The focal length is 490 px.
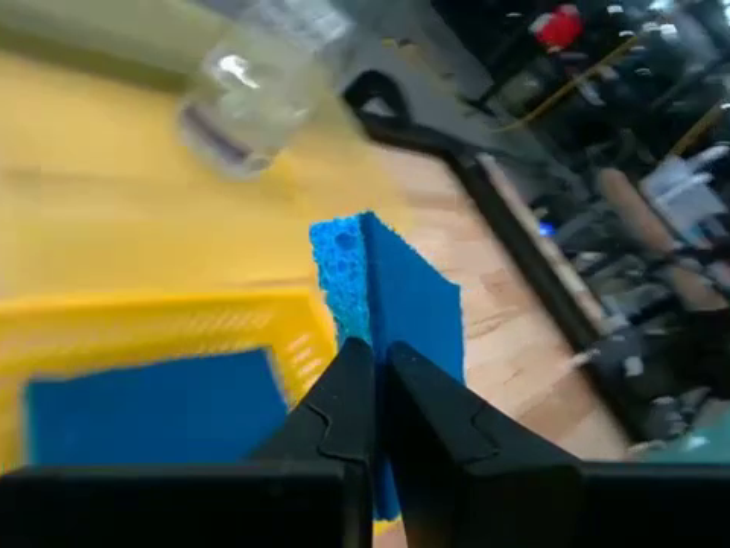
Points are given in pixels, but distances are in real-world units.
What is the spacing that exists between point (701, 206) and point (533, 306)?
5.286ft

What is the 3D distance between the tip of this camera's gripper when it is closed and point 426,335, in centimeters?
2.0

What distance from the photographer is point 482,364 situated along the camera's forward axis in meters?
0.433

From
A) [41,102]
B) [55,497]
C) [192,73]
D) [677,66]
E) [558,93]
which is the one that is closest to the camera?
[55,497]

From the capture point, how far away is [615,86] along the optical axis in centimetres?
392.2

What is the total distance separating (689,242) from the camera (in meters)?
1.629

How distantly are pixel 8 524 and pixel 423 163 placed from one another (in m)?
0.619

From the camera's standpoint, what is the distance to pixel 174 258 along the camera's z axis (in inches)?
10.85

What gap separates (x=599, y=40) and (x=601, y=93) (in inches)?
16.37

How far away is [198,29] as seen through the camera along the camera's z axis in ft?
1.108

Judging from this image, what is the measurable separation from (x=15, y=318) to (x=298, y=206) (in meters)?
0.253

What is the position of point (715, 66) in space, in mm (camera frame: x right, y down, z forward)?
(2508, -1489, 3668)

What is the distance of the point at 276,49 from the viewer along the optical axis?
0.952 feet

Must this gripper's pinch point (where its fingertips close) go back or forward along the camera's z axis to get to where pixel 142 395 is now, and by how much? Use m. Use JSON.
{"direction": "forward", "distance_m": 0.059}

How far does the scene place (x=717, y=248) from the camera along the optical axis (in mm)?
1696

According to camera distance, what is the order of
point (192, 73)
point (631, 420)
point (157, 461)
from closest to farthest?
point (157, 461) → point (192, 73) → point (631, 420)

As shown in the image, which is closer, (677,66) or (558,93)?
(677,66)

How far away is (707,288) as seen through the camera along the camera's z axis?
1.508m

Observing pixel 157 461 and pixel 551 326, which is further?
pixel 551 326

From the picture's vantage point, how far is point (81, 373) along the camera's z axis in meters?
0.169

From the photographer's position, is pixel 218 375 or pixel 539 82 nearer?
pixel 218 375

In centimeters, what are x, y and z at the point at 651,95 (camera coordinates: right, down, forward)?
(215.0, -134.4, 382.0)

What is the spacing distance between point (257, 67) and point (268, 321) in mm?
162

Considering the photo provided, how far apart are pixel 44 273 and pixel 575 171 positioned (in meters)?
4.463

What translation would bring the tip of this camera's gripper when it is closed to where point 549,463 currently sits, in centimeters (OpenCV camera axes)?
(1.8, 0.2, -5.2)

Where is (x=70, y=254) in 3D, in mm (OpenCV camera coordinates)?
(-144, -9, 232)

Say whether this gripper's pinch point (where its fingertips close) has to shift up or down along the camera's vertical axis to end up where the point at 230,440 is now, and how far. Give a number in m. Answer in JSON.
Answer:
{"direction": "down", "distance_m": 0.041}
